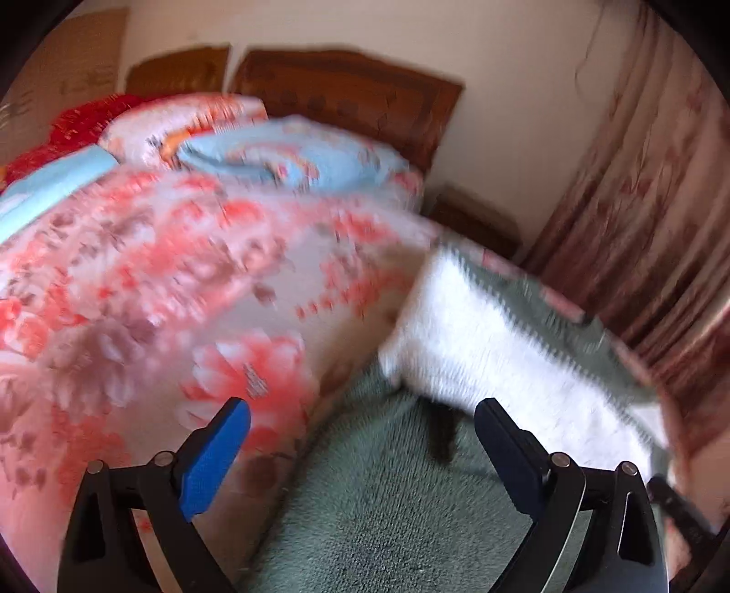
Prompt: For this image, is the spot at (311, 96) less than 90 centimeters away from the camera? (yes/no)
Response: no

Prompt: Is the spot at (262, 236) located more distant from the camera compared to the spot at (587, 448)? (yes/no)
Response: yes

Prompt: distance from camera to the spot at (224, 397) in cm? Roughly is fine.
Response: 17

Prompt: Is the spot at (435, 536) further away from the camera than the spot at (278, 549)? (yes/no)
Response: yes

